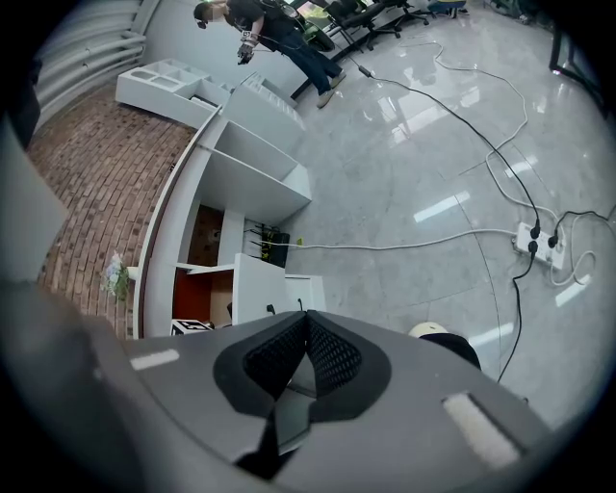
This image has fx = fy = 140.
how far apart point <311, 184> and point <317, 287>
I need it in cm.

Around 69.8 cm.

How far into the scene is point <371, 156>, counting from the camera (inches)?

Around 27.6 in.

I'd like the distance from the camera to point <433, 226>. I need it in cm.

Roughly 44.8 cm from the viewpoint.

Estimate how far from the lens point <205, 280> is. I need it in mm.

About 419 mm from the camera.

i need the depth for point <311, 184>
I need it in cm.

Depth: 100.0 cm.

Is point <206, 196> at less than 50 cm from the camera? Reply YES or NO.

NO

